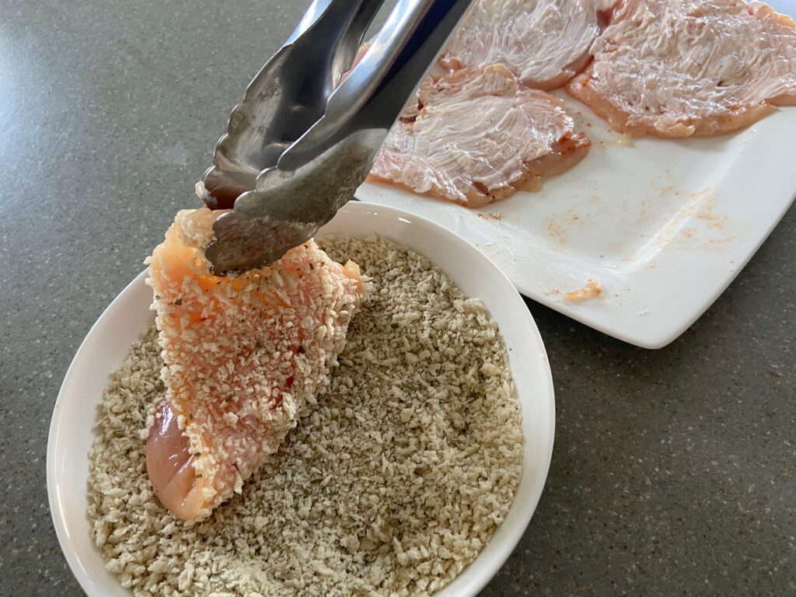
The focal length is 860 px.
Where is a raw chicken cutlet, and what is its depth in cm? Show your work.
Pixel: (237, 359)
Edge pixels: (179, 517), (301, 244)
Span in the image = √((301 − 179)² + (517 − 244)²) = 299 px
Actual span ≈ 10.5 cm
Depth = focal length × actual span ÷ span in the image = 860 × 10.5 ÷ 299 = 30.2 cm
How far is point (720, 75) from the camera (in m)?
0.444
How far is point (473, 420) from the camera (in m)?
0.315
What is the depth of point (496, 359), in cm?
32.3
